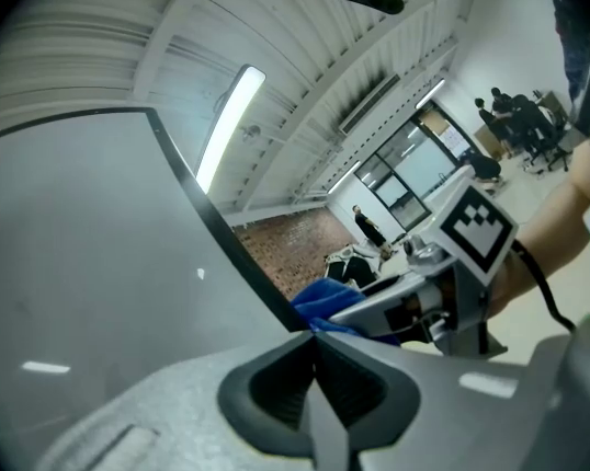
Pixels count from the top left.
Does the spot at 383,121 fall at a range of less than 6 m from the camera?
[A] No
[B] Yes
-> B
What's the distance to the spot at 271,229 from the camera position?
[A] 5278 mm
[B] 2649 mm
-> B
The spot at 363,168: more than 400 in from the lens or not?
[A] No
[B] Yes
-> A
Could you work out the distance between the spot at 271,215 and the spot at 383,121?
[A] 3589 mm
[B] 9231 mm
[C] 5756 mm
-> A
